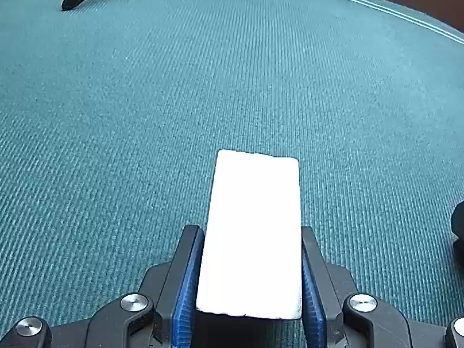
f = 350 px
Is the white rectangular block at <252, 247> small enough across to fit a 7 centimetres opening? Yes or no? Yes.
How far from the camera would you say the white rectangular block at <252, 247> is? I'd estimate 0.10 metres.
